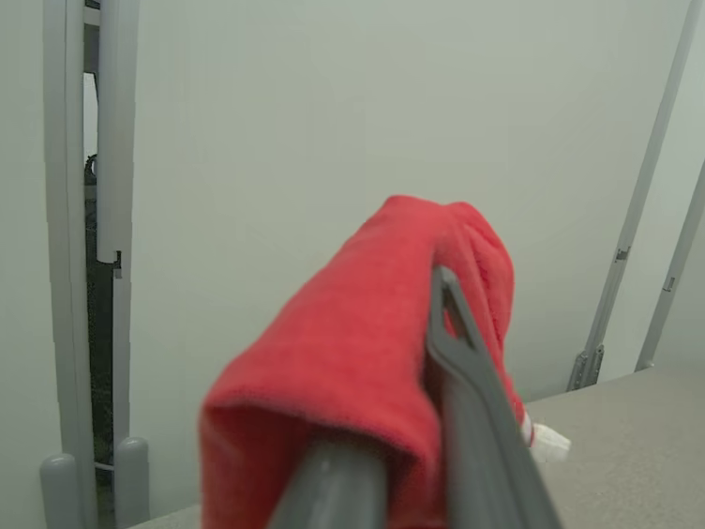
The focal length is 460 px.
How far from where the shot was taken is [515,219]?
2.750ft

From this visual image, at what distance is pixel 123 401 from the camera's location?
0.628 m

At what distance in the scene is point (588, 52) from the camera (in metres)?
0.761

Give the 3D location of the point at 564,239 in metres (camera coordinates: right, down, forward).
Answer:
(0.455, -0.054, 0.935)

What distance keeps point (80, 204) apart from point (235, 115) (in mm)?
190

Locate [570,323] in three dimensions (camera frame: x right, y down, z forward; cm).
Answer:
(53.4, 14.6, 106.8)

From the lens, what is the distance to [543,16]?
2.260 feet

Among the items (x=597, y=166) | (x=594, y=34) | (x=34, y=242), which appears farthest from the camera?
(x=597, y=166)

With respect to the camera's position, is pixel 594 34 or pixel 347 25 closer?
pixel 347 25

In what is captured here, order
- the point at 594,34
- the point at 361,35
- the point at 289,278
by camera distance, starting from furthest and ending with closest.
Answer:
the point at 594,34, the point at 289,278, the point at 361,35

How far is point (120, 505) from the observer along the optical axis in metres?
0.669

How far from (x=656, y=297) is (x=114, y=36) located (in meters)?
1.153

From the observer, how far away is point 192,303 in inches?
24.39

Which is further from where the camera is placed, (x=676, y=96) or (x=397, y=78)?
(x=676, y=96)

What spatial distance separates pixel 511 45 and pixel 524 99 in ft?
0.313

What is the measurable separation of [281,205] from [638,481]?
536mm

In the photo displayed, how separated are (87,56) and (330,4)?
0.266m

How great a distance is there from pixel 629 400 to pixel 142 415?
684 mm

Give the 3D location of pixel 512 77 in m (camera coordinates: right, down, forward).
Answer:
(0.257, -0.305, 0.709)

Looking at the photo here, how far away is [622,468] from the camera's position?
1.558ft

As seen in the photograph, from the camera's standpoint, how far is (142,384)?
63.2 cm

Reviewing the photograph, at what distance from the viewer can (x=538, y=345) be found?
103.2 cm
